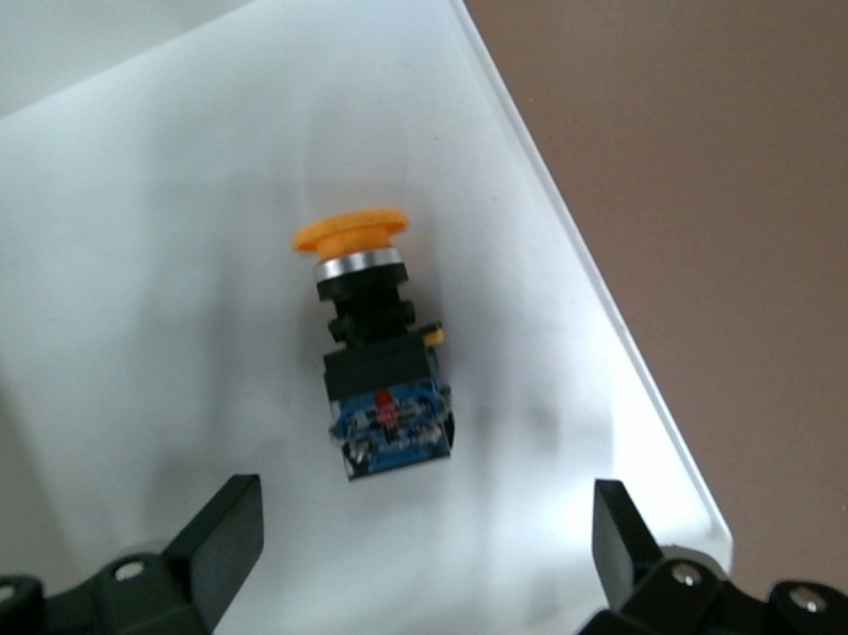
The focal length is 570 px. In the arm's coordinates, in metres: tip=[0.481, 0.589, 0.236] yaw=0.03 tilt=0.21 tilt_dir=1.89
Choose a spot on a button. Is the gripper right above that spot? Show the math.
Button: at (372, 353)
Going straight down, the gripper lands at: (447, 457)
Offset right in the picture ≈ -0.023 m
Offset up in the picture ≈ 0.040 m
Picture right, in the arm's axes = (cos(yaw), sin(yaw)) = (cos(0.03), sin(0.03)) = (1.000, 0.030)
Picture up, in the arm's axes = (-sin(yaw), cos(yaw)) = (-0.030, 1.000)
Move = offset right · picture right + offset up · picture up = -0.023 · (1.000, 0.030) + 0.040 · (-0.030, 1.000) = (-0.024, 0.039) m
Target = tip + move = (0.481, 0.589) + (-0.024, 0.039) = (0.457, 0.628) m
Distance to move = √((-0.024)² + 0.039²) = 0.046 m
Lined up (within 0.02 m)? 0.046 ≥ 0.02, so no
